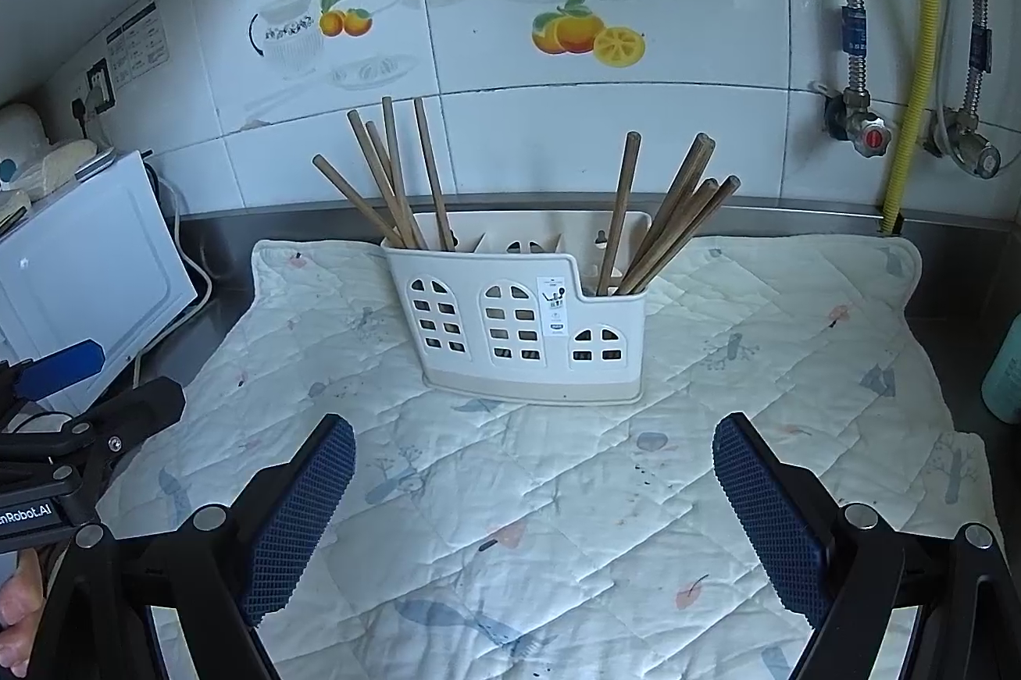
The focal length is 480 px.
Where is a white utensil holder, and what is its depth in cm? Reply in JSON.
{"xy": [508, 318], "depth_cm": 34.9}
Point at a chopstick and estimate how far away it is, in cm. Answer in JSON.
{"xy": [447, 234], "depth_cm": 38.9}
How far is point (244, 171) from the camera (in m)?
0.546
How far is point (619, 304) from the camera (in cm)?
33.0
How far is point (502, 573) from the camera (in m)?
0.266
